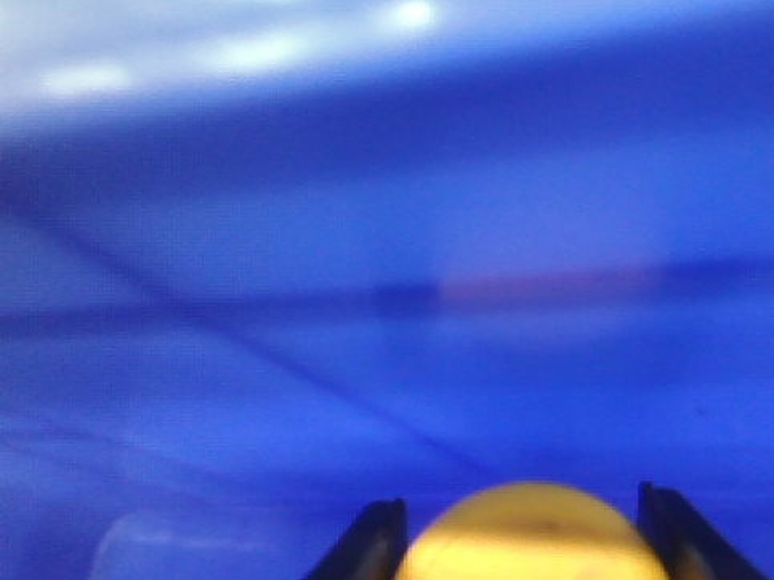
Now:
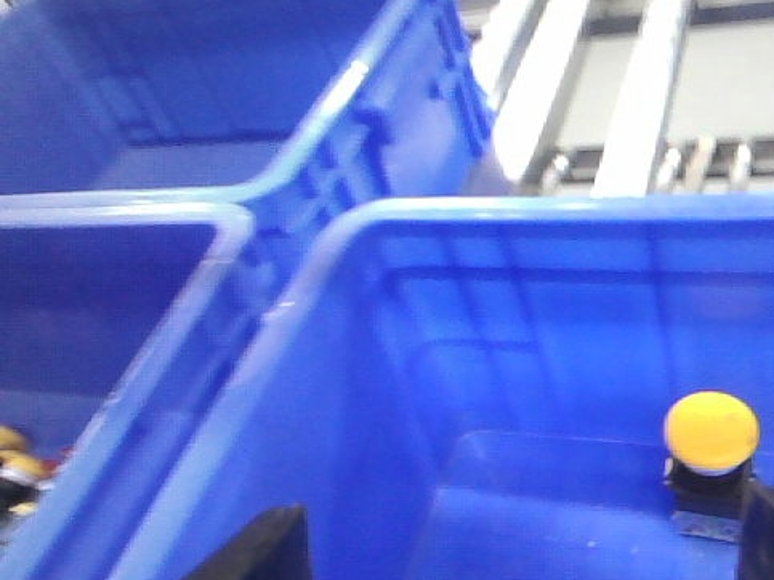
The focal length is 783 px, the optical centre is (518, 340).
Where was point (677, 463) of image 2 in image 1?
out of view
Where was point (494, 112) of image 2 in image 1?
out of view
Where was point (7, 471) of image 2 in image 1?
out of view
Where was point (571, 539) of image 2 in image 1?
out of view
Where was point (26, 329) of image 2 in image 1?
out of view
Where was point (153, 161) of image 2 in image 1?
out of view
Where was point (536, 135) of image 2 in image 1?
out of view
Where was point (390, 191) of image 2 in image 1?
out of view
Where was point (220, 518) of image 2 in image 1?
out of view
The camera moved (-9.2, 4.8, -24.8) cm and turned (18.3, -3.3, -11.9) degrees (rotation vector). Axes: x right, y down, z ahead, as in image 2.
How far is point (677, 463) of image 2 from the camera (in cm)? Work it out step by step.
Same point in image 1: out of view, so can't triangulate
Estimated depth ≈ 33.6 cm
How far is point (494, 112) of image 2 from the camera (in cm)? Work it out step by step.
Same point in image 1: out of view, so can't triangulate
Estimated depth ≈ 64.7 cm
